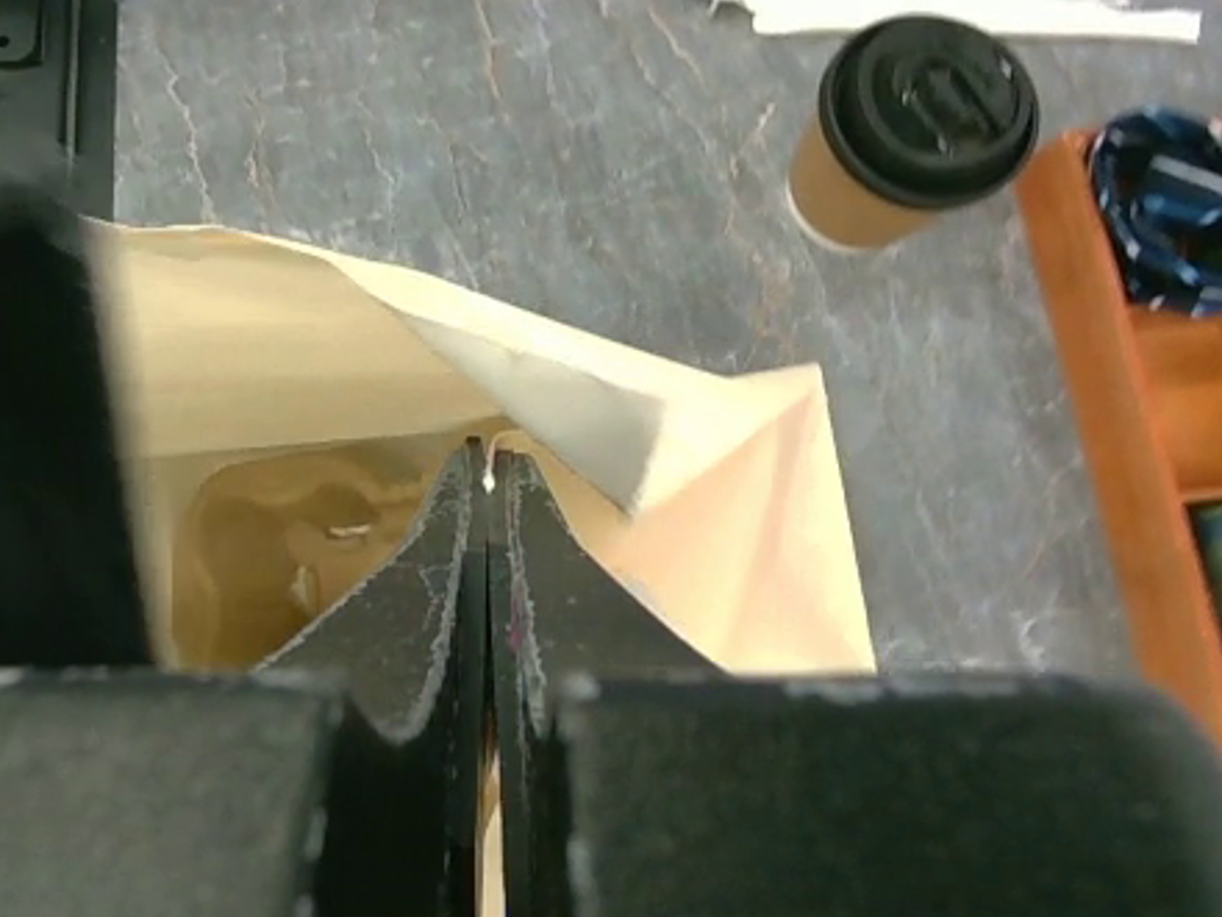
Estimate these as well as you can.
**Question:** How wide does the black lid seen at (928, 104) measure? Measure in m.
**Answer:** 0.084 m

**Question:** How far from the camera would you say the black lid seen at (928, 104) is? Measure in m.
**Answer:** 0.435 m

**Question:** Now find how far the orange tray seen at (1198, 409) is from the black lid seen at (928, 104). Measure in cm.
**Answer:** 22.4 cm

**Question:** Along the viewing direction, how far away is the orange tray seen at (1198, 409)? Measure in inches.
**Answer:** 20.4 in

